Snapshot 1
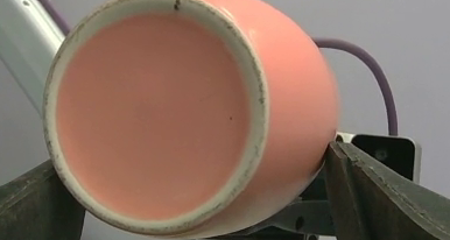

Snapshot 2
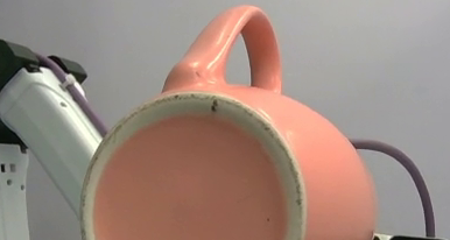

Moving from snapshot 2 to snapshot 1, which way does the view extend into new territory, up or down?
down
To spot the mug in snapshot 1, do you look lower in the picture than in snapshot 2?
no
